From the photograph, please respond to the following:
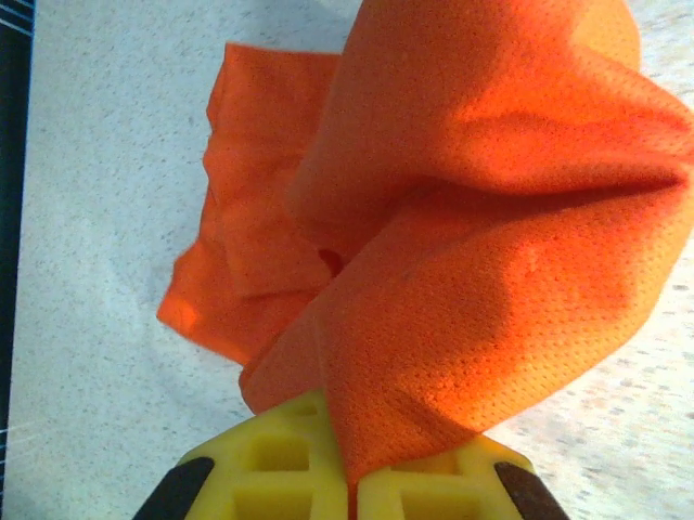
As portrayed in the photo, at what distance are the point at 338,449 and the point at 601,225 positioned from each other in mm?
54

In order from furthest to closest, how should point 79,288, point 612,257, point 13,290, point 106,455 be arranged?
point 13,290 → point 79,288 → point 106,455 → point 612,257

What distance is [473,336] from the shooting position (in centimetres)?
6.3

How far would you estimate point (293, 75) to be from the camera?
1.025 ft

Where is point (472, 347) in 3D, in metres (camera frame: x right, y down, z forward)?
(0.019, 0.013, 0.063)

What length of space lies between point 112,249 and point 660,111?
0.452m

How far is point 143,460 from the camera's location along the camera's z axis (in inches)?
14.93

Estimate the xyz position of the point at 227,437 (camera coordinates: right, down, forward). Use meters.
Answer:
(-0.020, 0.030, 0.070)

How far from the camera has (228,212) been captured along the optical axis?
0.315 m

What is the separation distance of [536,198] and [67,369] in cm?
50.9

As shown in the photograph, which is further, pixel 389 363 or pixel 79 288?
pixel 79 288

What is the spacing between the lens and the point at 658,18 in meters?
0.217

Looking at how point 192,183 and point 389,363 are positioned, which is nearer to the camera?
point 389,363

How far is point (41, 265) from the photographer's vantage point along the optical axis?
477 mm

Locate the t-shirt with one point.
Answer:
(487,218)

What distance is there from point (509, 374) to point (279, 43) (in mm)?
341

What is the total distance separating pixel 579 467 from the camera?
0.728 feet

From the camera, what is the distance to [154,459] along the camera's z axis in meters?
0.373
